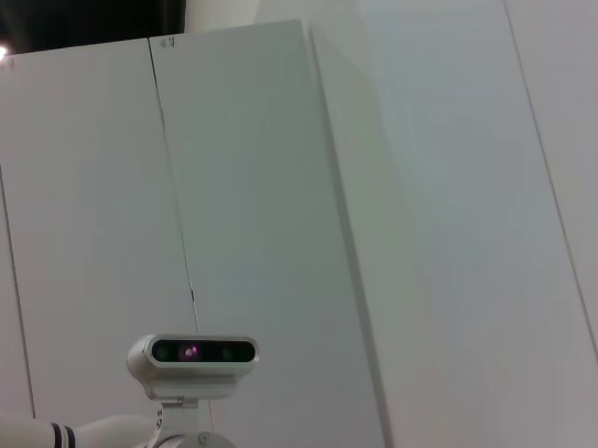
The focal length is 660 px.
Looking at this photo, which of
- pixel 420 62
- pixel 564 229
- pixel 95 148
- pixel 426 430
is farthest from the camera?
pixel 95 148

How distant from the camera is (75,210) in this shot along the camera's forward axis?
145.6 cm

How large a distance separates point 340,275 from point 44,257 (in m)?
0.638

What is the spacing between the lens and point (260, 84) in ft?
5.028

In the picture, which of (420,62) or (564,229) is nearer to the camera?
(564,229)

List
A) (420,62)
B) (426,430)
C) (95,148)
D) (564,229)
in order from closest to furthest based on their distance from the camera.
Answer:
(564,229)
(420,62)
(426,430)
(95,148)

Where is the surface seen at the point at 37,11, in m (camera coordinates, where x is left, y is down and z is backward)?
(1.444, -1.178, -3.715)

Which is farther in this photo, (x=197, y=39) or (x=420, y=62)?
(x=197, y=39)

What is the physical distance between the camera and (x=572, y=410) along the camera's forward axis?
76.0cm

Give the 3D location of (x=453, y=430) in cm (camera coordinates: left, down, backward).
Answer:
(-25.1, 33.8, -109.9)

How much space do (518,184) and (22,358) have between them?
1084mm

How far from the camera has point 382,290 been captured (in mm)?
1317

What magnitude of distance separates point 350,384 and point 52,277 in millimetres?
678

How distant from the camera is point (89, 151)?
4.847 ft

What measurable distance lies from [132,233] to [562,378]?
3.187ft

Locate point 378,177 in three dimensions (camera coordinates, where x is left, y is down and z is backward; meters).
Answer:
(-0.148, -0.086, -1.239)

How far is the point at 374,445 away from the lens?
144.3 cm

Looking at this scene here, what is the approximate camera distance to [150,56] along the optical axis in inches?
59.81

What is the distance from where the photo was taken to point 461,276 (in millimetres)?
967

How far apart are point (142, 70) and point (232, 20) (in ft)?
3.209

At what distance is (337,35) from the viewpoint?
1.334 meters

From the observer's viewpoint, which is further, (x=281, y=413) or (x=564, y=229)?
(x=281, y=413)

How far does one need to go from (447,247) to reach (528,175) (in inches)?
9.95
